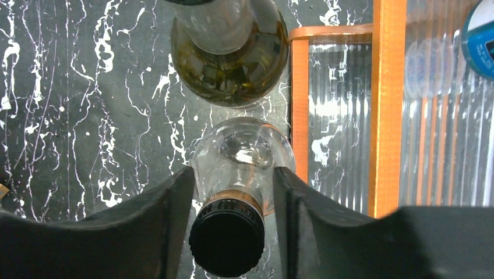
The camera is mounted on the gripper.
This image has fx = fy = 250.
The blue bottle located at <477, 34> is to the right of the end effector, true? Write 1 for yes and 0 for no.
1
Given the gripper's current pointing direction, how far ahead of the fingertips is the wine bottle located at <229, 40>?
That'd be 1.6 centimetres.
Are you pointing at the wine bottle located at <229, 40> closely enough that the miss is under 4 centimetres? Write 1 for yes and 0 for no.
0
